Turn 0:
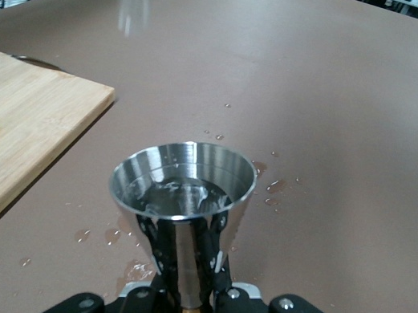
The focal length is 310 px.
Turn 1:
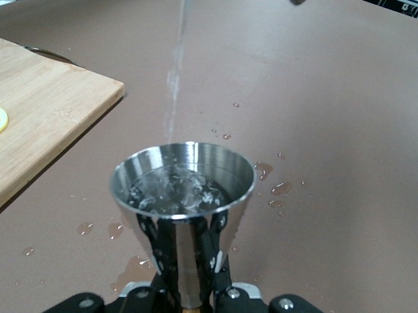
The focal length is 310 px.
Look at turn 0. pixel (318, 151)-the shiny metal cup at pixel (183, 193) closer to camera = shiny metal cup at pixel (183, 193)
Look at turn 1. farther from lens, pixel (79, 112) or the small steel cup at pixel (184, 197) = pixel (79, 112)
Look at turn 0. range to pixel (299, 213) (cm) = 34
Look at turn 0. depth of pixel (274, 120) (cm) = 45
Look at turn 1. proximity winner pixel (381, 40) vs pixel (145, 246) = pixel (145, 246)
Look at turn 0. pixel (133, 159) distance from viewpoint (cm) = 12
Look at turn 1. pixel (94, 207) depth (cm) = 29
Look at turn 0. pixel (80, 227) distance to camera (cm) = 28
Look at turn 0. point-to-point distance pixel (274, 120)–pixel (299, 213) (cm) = 16
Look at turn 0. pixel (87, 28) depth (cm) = 55
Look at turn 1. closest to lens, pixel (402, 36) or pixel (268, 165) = pixel (268, 165)
